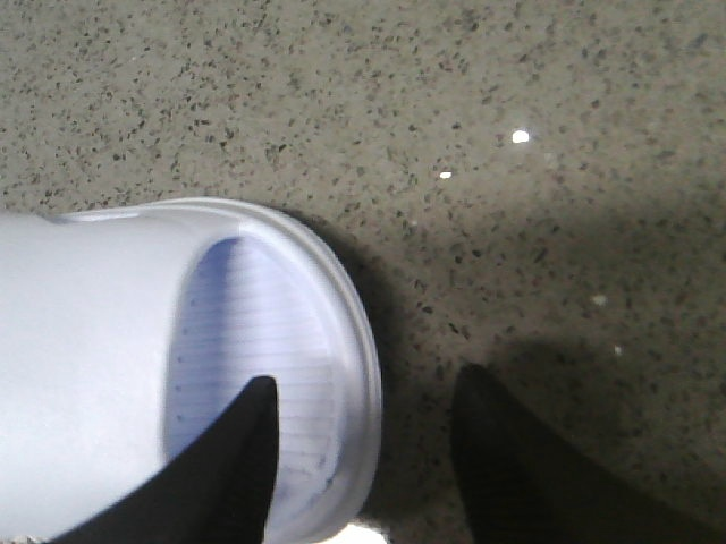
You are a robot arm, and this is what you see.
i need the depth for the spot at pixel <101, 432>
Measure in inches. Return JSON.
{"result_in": 5}
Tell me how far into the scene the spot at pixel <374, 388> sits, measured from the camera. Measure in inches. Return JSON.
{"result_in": 5}
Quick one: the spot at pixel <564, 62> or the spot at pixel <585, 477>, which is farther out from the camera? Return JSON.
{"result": "spot at pixel <564, 62>"}
